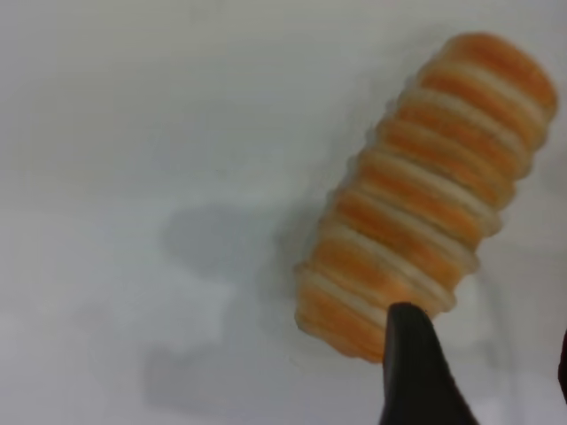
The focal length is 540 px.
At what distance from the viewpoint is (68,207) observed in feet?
0.804

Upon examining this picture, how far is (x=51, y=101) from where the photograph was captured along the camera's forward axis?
251 mm

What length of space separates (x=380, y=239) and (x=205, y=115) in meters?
0.102

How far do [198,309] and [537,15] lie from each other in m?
0.213

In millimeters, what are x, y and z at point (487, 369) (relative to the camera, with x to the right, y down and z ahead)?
(87, 67, 242)

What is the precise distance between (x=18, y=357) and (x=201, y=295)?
82 millimetres

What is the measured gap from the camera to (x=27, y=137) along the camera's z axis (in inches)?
9.78

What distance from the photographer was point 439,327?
0.243 meters

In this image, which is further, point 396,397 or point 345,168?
point 345,168

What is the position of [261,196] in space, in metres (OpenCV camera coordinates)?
(-0.013, -0.011, 0.248)

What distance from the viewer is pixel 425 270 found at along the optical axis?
0.209 meters

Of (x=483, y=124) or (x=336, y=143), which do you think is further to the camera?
(x=336, y=143)

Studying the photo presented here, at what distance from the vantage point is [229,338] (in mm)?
240

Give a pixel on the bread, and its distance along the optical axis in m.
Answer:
[426,185], 0.212 m

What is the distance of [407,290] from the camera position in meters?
0.207

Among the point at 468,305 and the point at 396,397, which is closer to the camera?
the point at 396,397

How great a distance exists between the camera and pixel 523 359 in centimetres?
24.3

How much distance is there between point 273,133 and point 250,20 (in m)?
0.056
